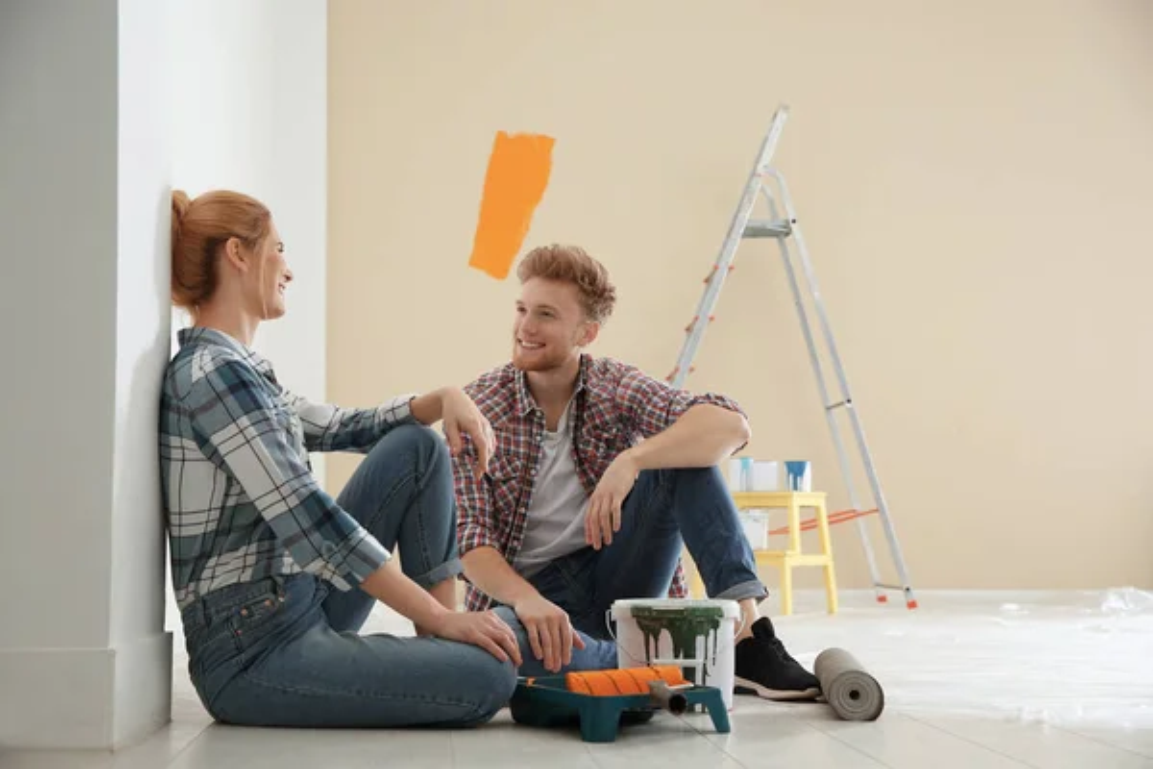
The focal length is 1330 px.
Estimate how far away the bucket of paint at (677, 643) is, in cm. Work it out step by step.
Edge pixels: (609, 617), (739, 617)
Actual span: about 18.6 cm
Span in pixels = 739 - 609 = 130 px
Distance = focal length * actual span / span in pixels = 1330 * 18.6 / 130 = 190.3 cm
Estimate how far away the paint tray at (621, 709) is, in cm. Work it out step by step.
Edge pixels: (510, 705), (730, 719)
Actual span: about 30.2 cm
Span in pixels = sqrt((730 - 510)^2 + (719 - 705)^2) = 220 px
Distance = focal length * actual span / span in pixels = 1330 * 30.2 / 220 = 182.6 cm
